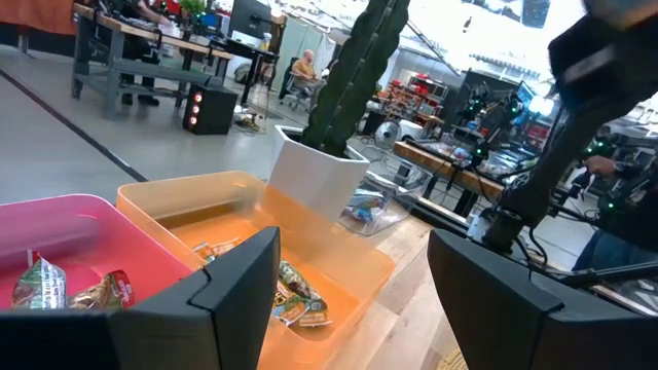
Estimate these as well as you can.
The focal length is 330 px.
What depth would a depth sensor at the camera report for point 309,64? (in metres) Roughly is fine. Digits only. 4.6
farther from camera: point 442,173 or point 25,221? point 442,173
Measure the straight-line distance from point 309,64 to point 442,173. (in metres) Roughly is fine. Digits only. 3.6
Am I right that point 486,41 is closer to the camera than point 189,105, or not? No
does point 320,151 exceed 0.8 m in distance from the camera No
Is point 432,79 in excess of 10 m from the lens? No
